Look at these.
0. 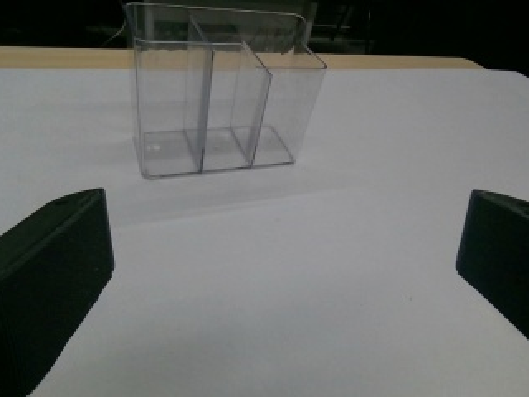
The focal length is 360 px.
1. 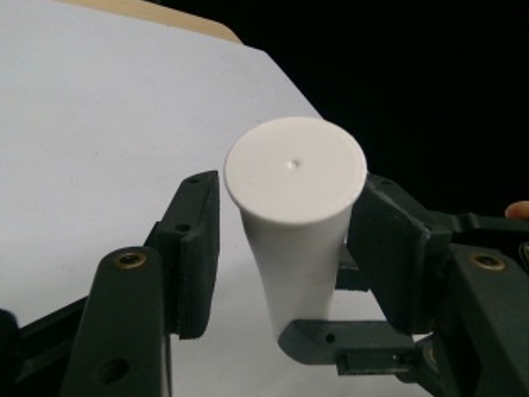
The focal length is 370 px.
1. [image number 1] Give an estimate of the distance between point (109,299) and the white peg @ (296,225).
3.9 cm
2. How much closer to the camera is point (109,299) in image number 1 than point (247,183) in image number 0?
21.8 cm
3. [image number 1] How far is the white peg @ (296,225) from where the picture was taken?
7.8 cm
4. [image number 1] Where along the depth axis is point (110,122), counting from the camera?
28.8 cm
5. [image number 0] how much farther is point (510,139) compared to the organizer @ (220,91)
18.7 cm
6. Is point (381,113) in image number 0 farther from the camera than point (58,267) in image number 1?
yes
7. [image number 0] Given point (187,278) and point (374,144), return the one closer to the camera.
point (187,278)
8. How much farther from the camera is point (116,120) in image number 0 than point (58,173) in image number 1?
7.1 cm
